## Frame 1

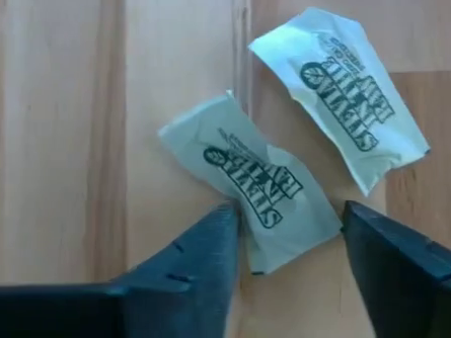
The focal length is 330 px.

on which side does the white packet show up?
right
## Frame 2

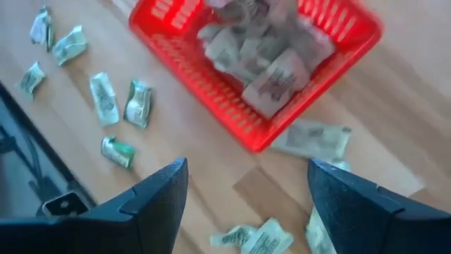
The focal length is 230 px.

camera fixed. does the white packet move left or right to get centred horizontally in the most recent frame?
right
